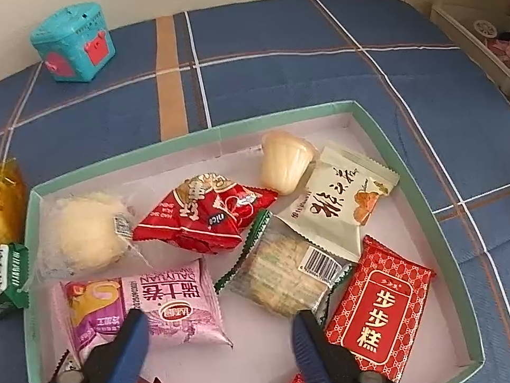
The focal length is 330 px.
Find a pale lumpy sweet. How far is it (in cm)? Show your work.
Pixel: (285, 160)
Edge pixels: (266, 187), (294, 136)
Size in pixels = √((294 − 266)² + (187 − 136)²) = 58 px
Actual size ≈ 4.2 cm
Depth = focal length × actual size ÷ size in pixels = 330 × 4.2 ÷ 58 = 23.9 cm
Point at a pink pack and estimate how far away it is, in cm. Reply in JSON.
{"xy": [153, 307], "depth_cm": 17.3}
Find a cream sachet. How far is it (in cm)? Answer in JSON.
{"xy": [338, 201], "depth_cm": 21.2}
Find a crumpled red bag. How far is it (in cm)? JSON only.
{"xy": [205, 211], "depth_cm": 19.3}
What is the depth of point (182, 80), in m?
0.317
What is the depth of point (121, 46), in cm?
38.0
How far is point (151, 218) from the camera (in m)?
0.204
